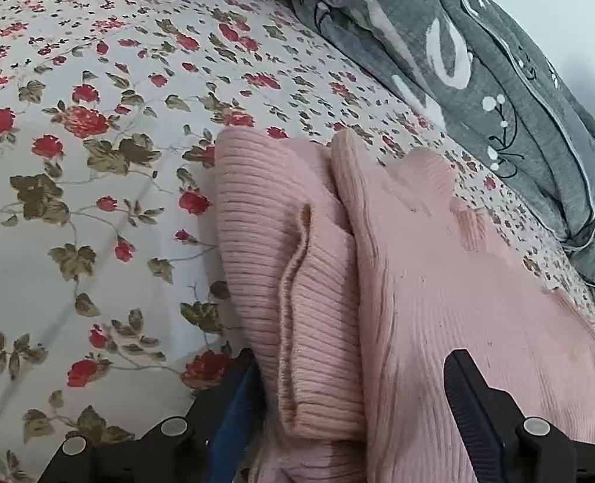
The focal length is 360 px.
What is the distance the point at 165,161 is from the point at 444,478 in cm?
16.6

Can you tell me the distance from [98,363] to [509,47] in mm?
559

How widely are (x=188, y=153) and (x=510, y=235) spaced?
39.0 cm

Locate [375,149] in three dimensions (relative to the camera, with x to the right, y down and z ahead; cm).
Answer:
(6.4, -7.7, 29.2)

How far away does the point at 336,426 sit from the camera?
0.10 meters

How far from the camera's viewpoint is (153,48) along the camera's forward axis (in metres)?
0.19

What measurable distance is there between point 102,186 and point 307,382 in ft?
0.34

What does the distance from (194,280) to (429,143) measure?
349 mm

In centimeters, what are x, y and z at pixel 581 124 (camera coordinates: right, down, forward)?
(50.5, -22.8, 48.5)

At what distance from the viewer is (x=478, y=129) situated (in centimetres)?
43.4

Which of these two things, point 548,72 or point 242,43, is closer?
point 242,43

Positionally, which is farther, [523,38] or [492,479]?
[523,38]

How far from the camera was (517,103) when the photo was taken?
405 millimetres

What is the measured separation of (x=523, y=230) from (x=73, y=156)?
0.50m

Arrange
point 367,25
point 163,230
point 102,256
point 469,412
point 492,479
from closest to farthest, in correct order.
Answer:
point 492,479 → point 469,412 → point 102,256 → point 163,230 → point 367,25

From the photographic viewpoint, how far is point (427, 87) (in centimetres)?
39.8

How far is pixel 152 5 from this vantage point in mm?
219

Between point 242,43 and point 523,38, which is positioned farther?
point 523,38

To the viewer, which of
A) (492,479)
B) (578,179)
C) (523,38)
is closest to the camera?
(492,479)

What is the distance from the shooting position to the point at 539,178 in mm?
482

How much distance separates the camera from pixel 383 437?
0.10 m

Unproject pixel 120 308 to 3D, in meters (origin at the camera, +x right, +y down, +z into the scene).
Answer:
(-0.057, 0.020, 0.105)

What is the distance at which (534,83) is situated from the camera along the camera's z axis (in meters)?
0.41
